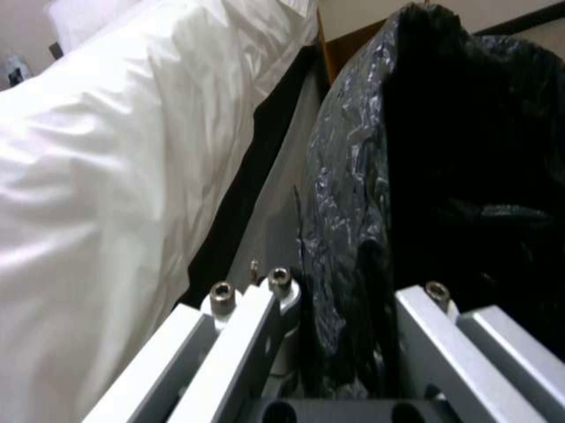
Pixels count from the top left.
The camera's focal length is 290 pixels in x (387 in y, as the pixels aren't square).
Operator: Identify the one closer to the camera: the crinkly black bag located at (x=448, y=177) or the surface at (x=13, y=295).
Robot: crinkly black bag located at (x=448, y=177)
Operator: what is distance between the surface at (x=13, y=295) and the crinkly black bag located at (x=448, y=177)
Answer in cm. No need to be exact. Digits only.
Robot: 34
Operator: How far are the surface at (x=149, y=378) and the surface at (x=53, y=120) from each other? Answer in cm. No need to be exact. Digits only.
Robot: 32
